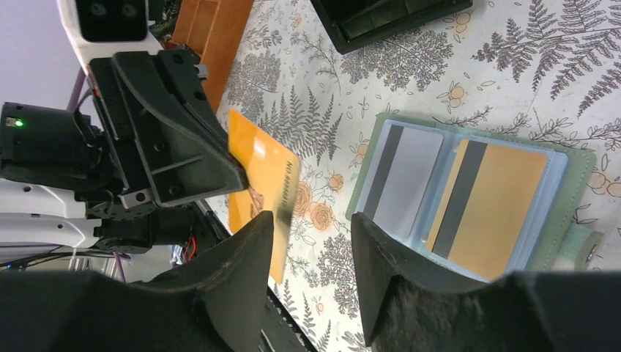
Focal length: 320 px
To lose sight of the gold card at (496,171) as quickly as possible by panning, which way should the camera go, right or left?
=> left
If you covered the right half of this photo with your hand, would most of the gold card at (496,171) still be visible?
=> no
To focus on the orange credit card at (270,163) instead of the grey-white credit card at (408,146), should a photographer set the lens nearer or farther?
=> nearer
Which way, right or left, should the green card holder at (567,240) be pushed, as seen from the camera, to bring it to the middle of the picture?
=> left
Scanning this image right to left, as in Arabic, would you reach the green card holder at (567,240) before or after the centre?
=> before
